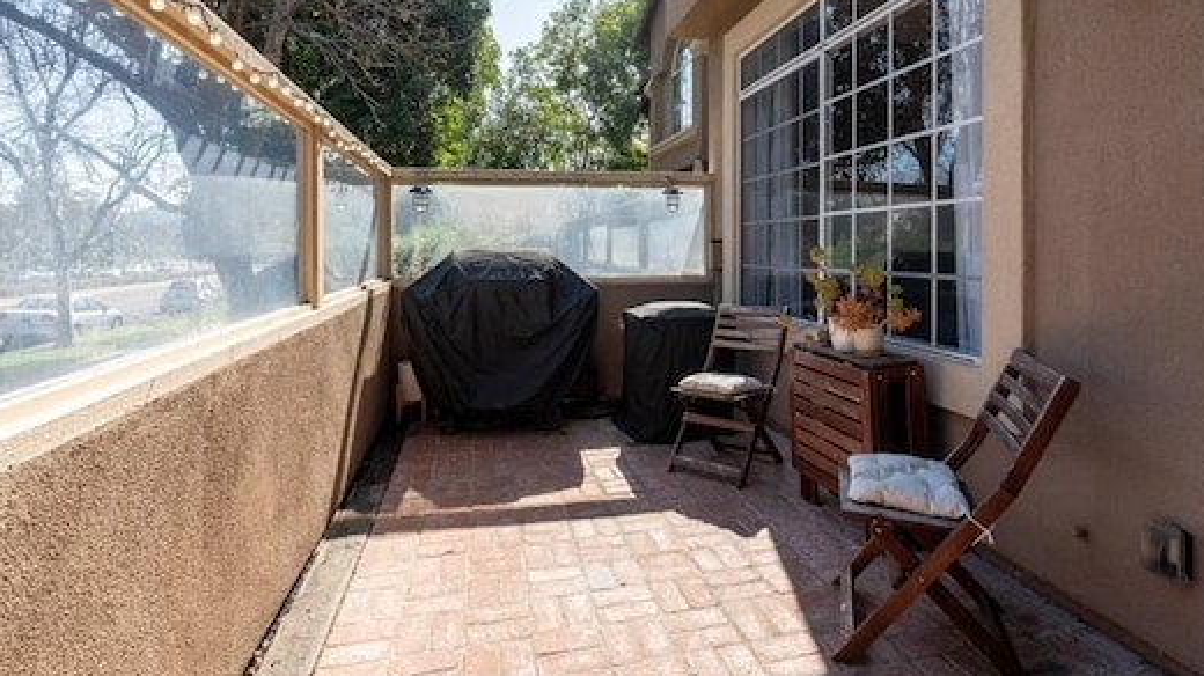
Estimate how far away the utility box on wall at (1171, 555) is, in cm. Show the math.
Edges: (1168, 519), (1168, 579)
True span ≈ 19.0 cm
Span in the image = 579 - 519 = 60 px
Focal length ≈ 690 px
Depth = focal length · true span / span in the image = 690 · 19.0 / 60 = 218.5 cm
